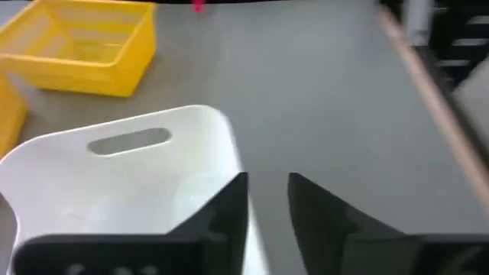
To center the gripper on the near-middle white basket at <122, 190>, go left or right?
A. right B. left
B.
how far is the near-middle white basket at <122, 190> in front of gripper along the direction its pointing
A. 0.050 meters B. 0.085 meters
B.
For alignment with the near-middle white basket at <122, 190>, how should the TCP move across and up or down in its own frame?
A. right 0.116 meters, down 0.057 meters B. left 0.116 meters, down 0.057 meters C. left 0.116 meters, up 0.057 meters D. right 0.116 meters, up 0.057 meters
B.
